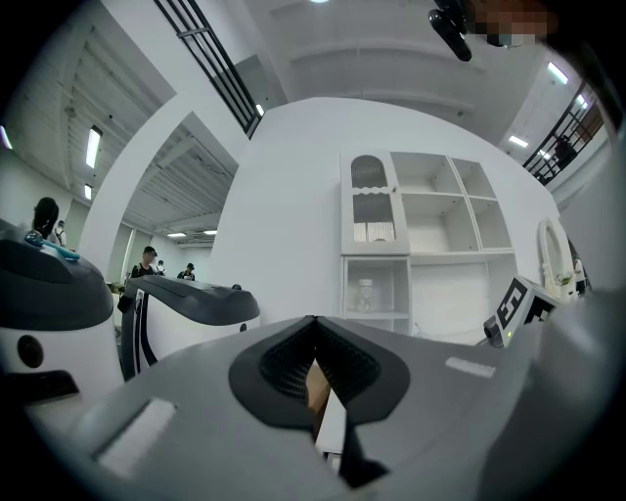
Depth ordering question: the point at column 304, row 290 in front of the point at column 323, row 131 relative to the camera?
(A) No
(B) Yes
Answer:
B
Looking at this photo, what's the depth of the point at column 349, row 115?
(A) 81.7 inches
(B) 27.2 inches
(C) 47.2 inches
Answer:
C
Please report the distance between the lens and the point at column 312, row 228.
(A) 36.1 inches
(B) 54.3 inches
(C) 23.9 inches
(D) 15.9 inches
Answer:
A
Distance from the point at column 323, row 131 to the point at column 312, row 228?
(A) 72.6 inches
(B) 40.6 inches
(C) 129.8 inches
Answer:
B
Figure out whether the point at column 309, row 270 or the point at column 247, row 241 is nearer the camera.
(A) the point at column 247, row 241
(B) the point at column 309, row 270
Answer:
B
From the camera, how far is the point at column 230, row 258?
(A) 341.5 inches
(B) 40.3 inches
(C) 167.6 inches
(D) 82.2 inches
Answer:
B
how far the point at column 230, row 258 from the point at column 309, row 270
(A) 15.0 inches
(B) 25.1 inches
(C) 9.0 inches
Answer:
B
